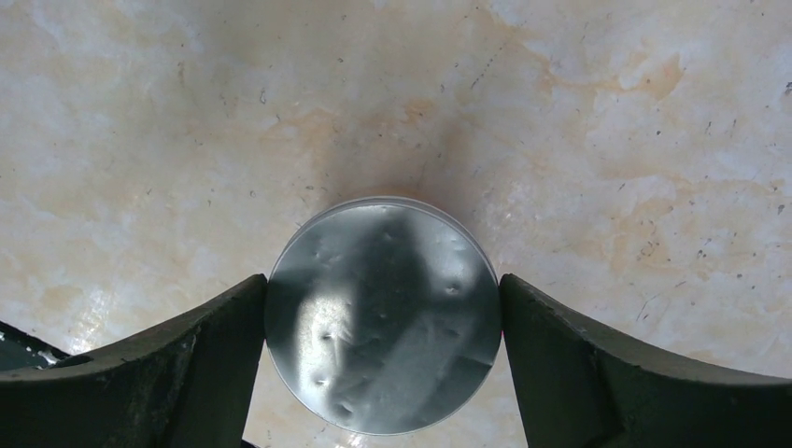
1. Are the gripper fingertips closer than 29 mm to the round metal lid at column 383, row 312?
yes
